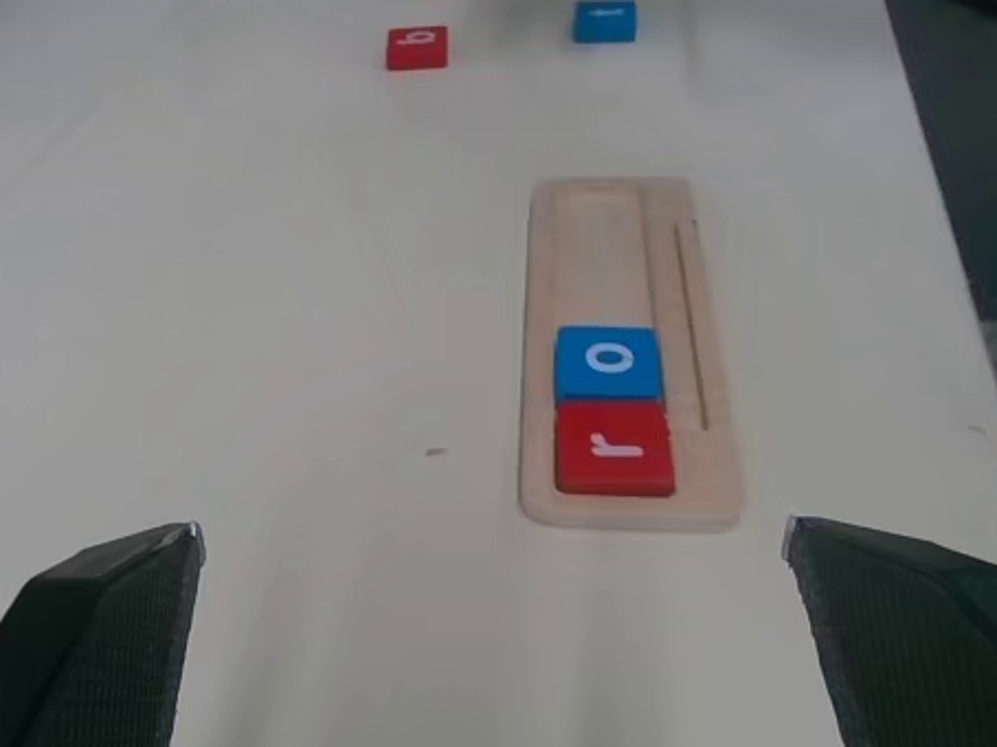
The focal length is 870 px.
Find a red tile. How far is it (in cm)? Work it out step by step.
Location: (611, 444)
Edge pixels: (556, 449), (670, 449)
Apparent span = 670 - 556 = 114 px
Real span: about 3.0 cm
Distance from the camera = focal length * real span / apparent span = 870 * 3.0 / 114 = 22.9 cm
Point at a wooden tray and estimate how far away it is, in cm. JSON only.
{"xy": [615, 251], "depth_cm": 29.0}
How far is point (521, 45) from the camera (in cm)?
39.5
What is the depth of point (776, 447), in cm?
23.7
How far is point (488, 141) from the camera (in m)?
0.343
